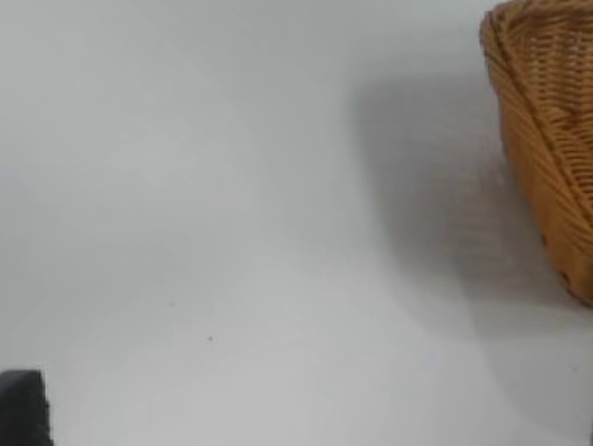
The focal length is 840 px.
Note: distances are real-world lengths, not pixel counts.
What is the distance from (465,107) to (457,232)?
0.11m

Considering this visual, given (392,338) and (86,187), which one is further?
(86,187)

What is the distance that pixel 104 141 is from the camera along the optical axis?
1.696 ft

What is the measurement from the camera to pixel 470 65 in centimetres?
57.6

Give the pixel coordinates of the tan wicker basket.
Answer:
[533, 93]

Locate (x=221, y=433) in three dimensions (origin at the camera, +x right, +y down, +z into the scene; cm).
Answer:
(-3.5, 9.9, 39.1)

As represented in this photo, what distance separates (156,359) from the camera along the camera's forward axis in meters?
0.42

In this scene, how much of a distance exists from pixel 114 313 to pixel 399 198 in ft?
0.58

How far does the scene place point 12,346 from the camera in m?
0.42

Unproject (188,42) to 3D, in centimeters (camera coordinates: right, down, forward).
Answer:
(-7.3, -12.3, 58.0)

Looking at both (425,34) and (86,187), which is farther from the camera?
(425,34)

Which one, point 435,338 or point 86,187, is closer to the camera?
point 435,338

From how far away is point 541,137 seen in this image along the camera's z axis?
1.346 feet

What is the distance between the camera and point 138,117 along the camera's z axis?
1.745 ft

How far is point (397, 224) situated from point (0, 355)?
0.22 meters

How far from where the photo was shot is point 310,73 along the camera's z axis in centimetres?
56.5

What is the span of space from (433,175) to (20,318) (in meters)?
0.25

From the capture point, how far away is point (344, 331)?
431 mm
